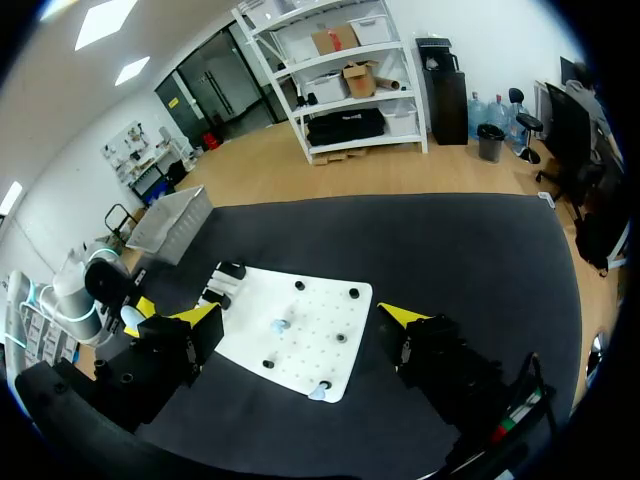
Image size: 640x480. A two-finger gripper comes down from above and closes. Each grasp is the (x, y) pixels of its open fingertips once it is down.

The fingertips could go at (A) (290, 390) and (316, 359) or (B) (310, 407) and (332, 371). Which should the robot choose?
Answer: B

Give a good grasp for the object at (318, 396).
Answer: [[302, 408], [340, 370]]

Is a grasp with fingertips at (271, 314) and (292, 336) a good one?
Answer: Yes

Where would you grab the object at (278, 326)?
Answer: [[280, 313], [280, 339]]

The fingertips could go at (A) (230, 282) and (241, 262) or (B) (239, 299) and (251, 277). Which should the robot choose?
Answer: A

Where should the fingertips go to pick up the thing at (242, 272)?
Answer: [[229, 281], [237, 262]]

